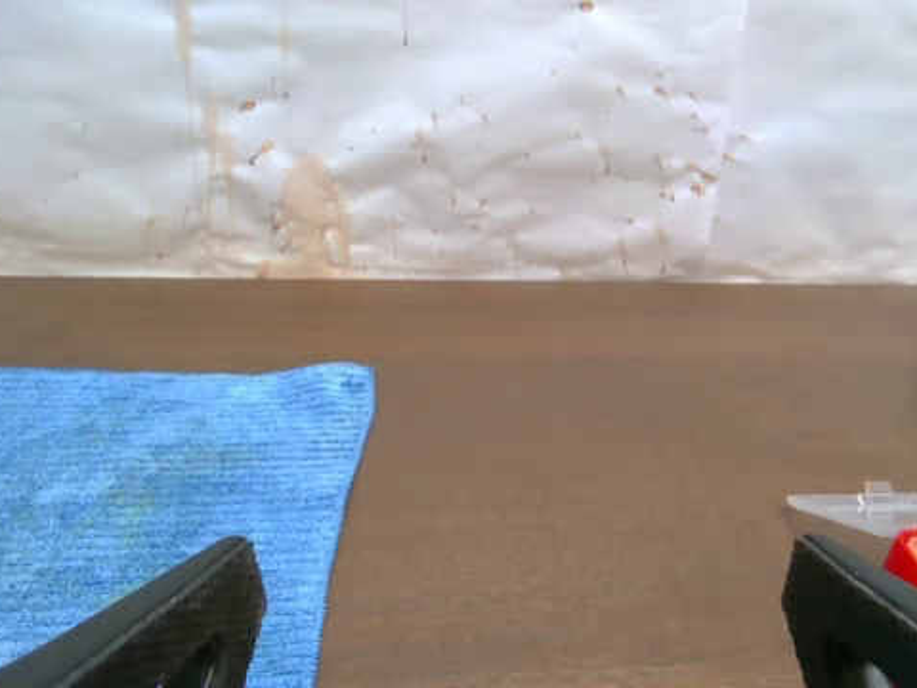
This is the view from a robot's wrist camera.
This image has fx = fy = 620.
Still short of the blue cloth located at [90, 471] after the jaws advance 10 cm straight ahead? Return a boolean.
Answer:
True
Measured only along the gripper's pointing direction, how far away from the fingertips is the lid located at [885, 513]? (in cm)
Answer:
21.5
How much left-right adjustment before the fingers are lined up with the lid? (in cm)
Answer:
right by 20.2
Should the hand be moved left or right to match up with the blue cloth?
Answer:
left
